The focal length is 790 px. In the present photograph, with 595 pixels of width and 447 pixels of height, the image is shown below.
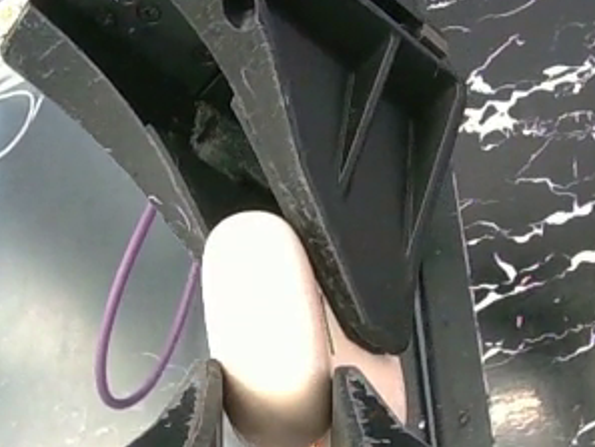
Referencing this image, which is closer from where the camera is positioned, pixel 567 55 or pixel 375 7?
pixel 375 7

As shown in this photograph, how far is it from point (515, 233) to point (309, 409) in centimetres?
40.5

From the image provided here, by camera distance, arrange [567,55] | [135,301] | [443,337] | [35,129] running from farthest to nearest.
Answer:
[35,129], [135,301], [567,55], [443,337]

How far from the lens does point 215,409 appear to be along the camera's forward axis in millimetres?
118

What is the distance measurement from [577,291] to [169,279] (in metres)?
0.323

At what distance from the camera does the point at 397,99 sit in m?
0.208

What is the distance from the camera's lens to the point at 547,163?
532mm

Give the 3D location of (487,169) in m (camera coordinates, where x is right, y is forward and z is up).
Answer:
(0.133, 0.552, 0.037)

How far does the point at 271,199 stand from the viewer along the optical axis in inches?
8.43

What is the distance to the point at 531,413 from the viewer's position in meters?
0.463

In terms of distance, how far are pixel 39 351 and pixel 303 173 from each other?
1.894 feet

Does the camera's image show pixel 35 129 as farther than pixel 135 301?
Yes

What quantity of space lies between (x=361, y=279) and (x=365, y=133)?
0.128 feet

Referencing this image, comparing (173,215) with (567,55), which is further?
(567,55)

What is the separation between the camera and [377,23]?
0.646 feet

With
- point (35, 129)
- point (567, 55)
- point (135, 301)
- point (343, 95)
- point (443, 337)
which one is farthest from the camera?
point (35, 129)

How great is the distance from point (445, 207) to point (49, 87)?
38.8 cm

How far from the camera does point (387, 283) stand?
6.73 inches

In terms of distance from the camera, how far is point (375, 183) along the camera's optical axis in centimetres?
18.6

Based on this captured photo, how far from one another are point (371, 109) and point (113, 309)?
1.037 feet

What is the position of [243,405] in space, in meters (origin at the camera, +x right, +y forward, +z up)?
(-0.010, 0.140, -0.033)

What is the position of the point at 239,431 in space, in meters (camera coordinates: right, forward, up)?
(-0.011, 0.143, -0.039)

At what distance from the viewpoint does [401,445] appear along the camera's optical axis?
97 millimetres
